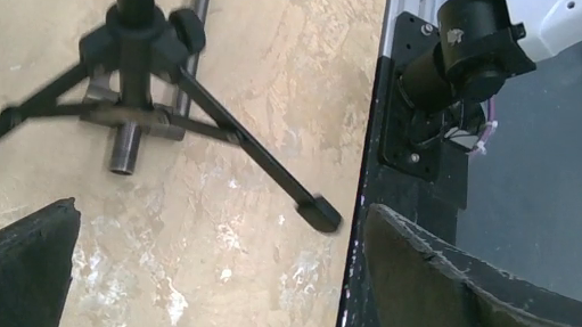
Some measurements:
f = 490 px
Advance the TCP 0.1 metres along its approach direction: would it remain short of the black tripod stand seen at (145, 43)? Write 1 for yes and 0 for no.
0

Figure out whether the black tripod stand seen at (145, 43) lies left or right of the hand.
left

